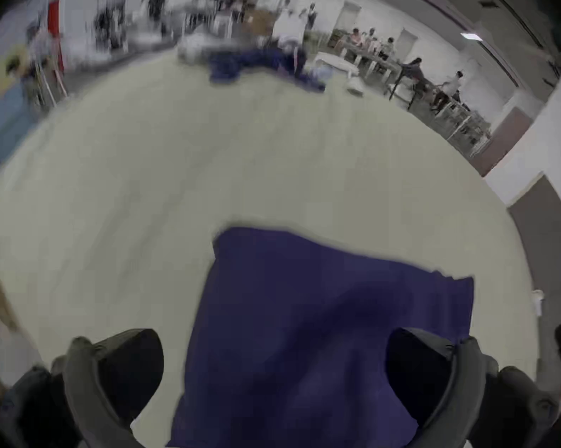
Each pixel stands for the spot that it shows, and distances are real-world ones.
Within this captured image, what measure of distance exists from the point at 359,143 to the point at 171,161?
353 millimetres

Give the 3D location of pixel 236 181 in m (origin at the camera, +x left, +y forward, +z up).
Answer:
(0.058, 0.256, 0.055)

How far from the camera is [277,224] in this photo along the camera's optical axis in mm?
238

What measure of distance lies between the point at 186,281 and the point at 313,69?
2.880 ft

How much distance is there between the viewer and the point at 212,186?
244mm

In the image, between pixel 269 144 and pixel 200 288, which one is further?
pixel 269 144

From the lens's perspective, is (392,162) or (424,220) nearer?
(424,220)

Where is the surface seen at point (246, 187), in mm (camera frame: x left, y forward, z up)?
(43, 255, 47)

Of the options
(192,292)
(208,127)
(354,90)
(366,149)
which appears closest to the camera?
(192,292)

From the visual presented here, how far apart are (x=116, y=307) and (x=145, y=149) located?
23.3 centimetres

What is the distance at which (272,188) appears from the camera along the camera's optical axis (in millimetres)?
263

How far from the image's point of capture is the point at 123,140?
0.26 m

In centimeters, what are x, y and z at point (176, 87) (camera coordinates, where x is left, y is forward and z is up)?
(24.7, 37.5, 33.6)

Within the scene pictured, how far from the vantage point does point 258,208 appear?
0.795 ft

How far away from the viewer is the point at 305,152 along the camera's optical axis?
0.32 meters

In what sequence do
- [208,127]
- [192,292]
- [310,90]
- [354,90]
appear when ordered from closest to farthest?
1. [192,292]
2. [208,127]
3. [310,90]
4. [354,90]

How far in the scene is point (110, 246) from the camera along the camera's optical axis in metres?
0.17

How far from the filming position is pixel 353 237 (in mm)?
253

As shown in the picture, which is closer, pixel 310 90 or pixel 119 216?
pixel 119 216

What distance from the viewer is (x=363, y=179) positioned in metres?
0.32

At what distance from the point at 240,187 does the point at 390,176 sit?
0.29 metres

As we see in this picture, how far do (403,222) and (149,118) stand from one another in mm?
490

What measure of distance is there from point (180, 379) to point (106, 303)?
10.8 centimetres
